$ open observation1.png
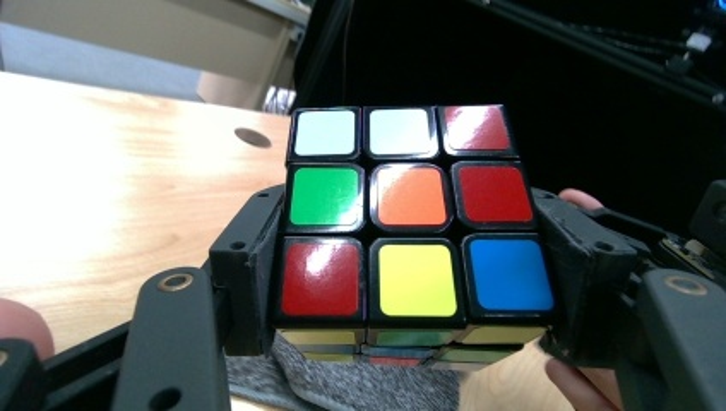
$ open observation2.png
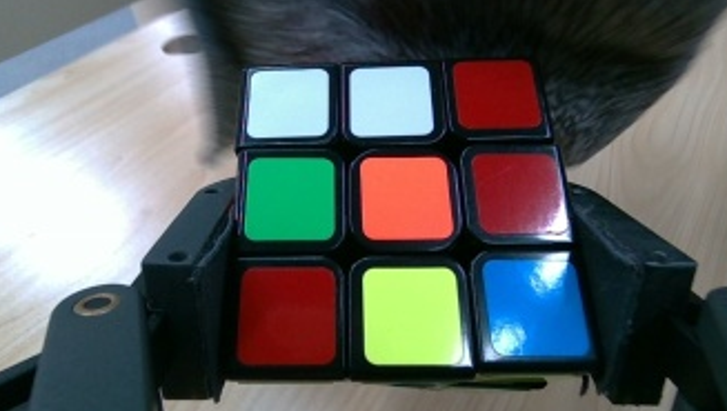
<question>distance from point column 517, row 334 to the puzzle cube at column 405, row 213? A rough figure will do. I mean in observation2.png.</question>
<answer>around 0.03 m</answer>
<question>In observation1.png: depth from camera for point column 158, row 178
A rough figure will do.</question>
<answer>around 0.32 m</answer>
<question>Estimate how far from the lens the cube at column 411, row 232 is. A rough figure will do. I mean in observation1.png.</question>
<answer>around 0.09 m</answer>
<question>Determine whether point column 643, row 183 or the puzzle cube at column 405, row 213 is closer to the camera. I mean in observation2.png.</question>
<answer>the puzzle cube at column 405, row 213</answer>
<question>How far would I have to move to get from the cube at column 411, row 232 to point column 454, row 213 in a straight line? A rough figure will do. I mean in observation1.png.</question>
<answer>around 0.01 m</answer>
